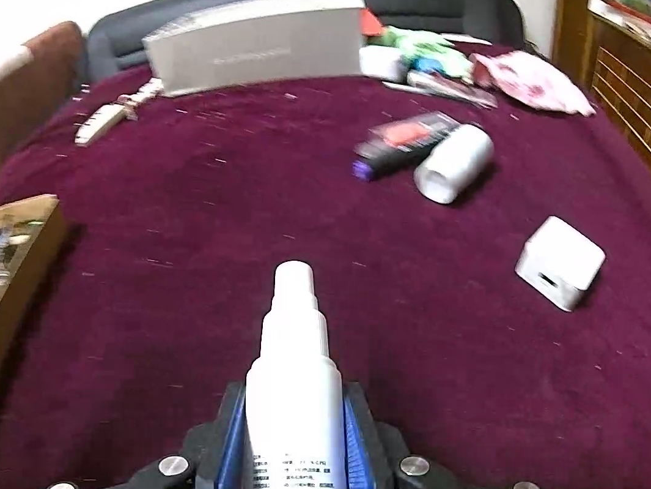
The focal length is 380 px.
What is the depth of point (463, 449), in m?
0.156
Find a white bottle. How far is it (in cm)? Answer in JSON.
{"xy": [294, 477], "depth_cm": 8.8}
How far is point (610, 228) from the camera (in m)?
0.217
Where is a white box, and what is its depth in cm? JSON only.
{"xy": [291, 35], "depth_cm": 36.8}
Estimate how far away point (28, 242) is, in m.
0.248
